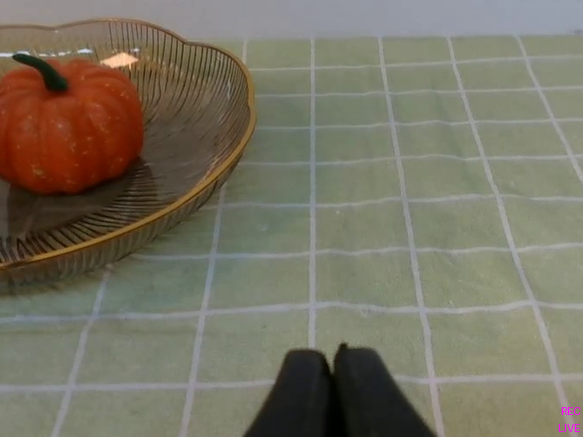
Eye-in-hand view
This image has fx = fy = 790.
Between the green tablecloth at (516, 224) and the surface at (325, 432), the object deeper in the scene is the green tablecloth at (516, 224).
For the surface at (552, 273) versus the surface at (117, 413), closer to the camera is the surface at (117, 413).
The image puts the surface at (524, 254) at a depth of thirty-eight centimetres.
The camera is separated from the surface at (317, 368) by eleven centimetres.
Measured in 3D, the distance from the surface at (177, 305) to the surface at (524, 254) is seventeen centimetres.
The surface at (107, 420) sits thirty-one centimetres from the camera.
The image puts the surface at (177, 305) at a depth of thirty-six centimetres.
